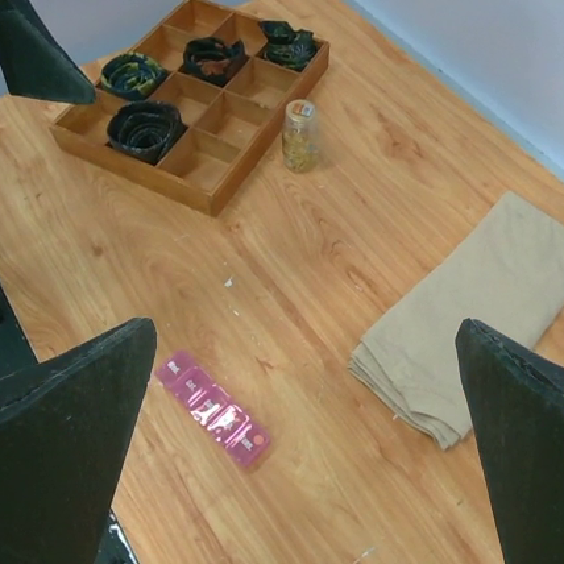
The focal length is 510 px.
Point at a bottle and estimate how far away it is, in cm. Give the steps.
Location: (299, 136)
Edge pixels: (300, 100), (300, 171)
Apparent span = 171 − 100 = 71 px
True span ≈ 10.0 cm
Distance = focal length × true span / apparent span = 510 × 10.0 / 71 = 71.8 cm
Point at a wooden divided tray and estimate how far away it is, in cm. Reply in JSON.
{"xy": [235, 120], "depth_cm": 76.7}
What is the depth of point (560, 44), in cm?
67.1
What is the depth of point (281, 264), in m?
0.647
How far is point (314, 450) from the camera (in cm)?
53.4
